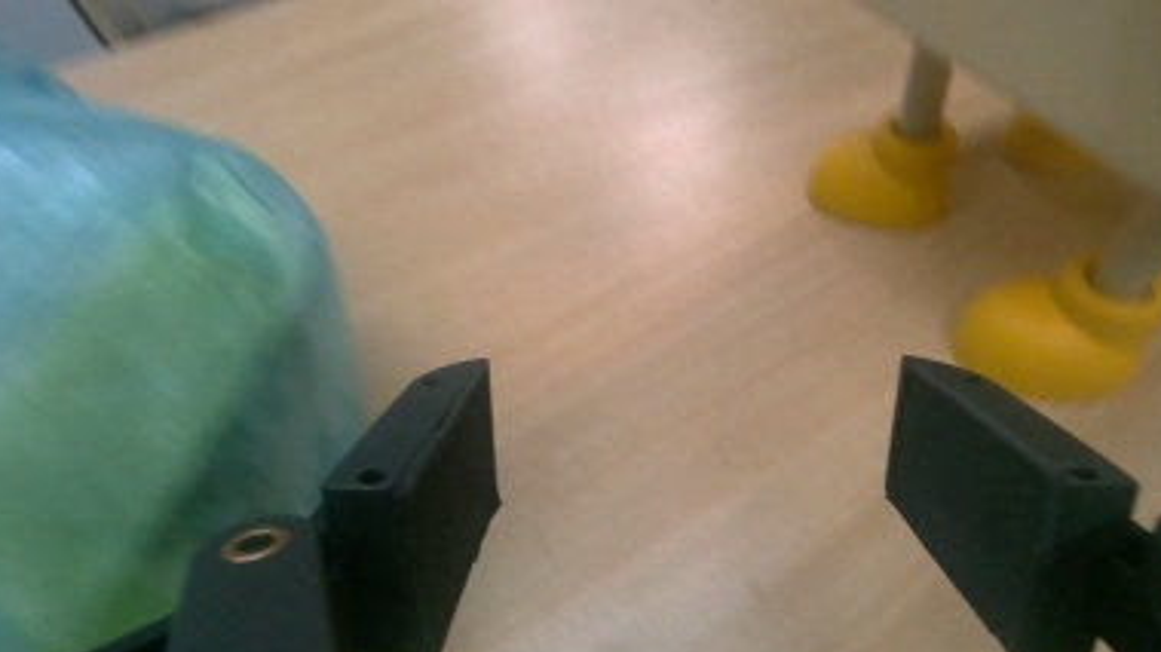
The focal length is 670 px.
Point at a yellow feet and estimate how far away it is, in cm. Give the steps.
Pixel: (880, 182)
Edge pixels: (813, 171), (948, 178)
Size in the image = sqrt((948 - 813)^2 + (178 - 171)^2) = 135 px
Real size ≈ 4.4 cm
Depth = focal length * real size / size in the image = 670 * 4.4 / 135 = 21.8 cm
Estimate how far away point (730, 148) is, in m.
0.263
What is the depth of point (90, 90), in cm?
34.1
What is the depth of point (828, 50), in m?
0.302
